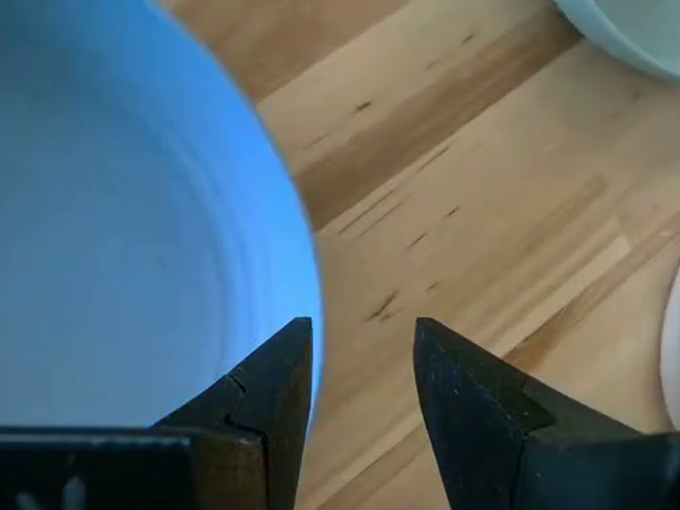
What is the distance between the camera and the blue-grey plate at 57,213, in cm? Approximately 12.6 centimetres.
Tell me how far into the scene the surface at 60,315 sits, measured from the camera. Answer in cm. The camera is 13.2 centimetres from the surface at 60,315.
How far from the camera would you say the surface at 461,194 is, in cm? Depth: 16.6 centimetres.
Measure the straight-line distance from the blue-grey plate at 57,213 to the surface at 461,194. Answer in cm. That's roughly 13.0 centimetres.
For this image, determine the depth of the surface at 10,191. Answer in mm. Looks like 122 millimetres.
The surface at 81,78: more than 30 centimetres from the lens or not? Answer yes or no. no
